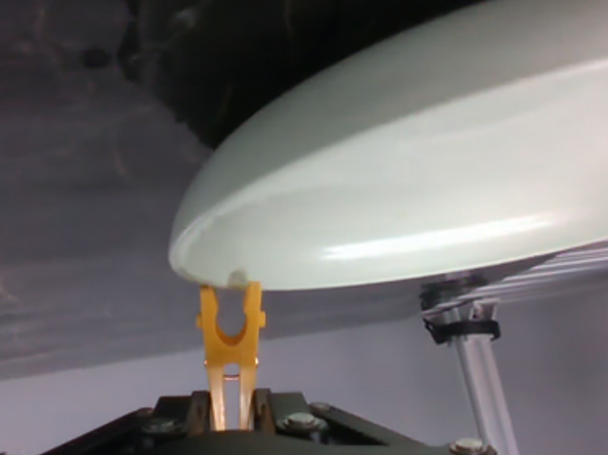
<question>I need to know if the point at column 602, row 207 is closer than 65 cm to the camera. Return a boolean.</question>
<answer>True</answer>
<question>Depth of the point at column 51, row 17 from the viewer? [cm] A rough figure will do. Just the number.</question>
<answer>13</answer>
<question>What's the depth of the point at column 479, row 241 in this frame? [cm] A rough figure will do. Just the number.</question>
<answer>30</answer>
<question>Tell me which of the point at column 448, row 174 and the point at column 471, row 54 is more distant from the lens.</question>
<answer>point at column 448, row 174</answer>
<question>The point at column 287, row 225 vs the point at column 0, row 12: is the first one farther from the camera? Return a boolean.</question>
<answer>True</answer>
